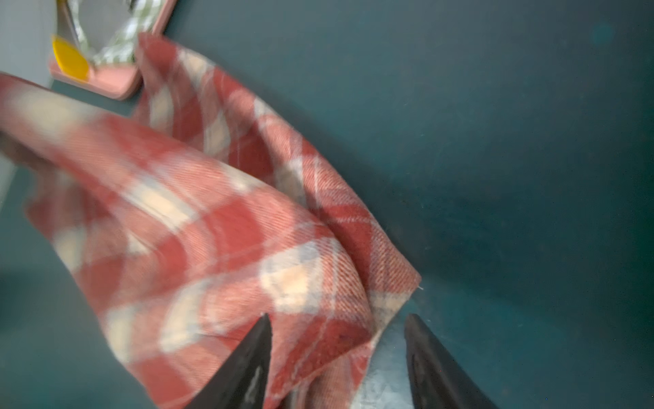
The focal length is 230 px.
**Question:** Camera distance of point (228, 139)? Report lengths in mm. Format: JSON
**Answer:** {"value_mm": 235}

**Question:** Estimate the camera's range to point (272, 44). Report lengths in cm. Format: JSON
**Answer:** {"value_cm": 27}

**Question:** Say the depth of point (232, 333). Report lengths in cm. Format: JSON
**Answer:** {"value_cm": 17}

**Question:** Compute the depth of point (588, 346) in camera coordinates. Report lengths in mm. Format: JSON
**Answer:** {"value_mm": 132}

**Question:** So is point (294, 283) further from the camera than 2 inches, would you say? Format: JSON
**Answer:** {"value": true}

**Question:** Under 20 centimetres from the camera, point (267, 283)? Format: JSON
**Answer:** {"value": true}

